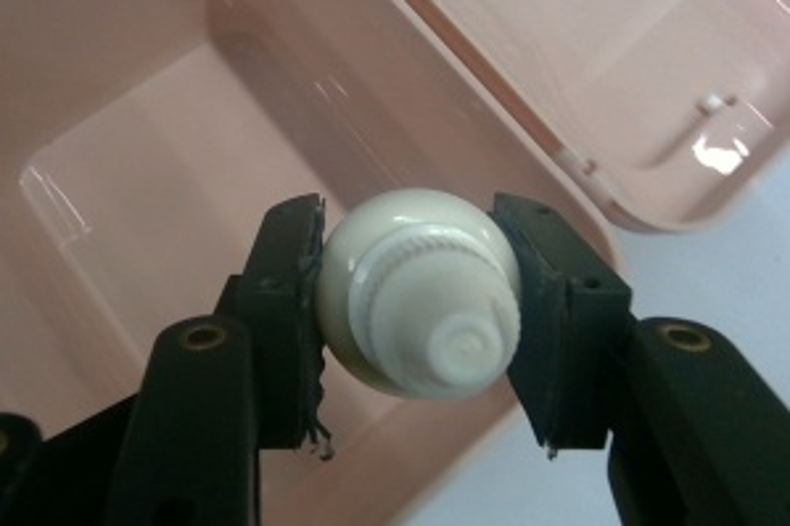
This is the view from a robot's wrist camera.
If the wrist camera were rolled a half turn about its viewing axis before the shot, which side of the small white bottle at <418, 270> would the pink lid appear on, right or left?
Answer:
Left
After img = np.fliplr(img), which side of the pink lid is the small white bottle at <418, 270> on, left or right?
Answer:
Right
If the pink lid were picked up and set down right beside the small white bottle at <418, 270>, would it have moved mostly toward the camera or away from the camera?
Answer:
Toward the camera
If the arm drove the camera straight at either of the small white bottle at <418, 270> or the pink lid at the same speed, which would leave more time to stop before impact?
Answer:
The pink lid
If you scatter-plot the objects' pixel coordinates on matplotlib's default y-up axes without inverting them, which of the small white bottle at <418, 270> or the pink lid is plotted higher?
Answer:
The small white bottle
